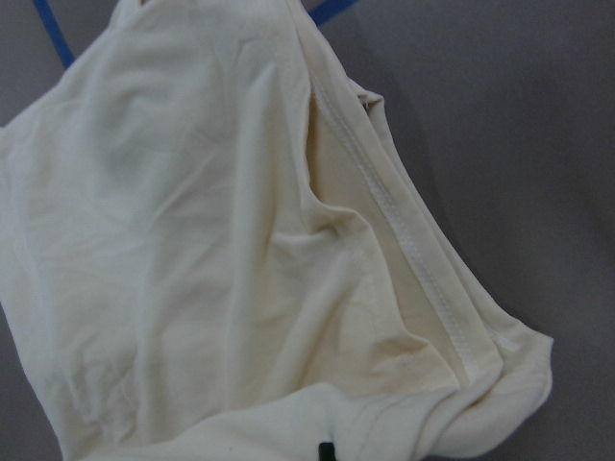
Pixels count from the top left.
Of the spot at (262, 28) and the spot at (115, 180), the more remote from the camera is the spot at (115, 180).
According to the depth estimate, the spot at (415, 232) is 0.225 m from the camera.
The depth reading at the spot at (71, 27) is 0.285 m.
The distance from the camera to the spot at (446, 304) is 0.219 m.
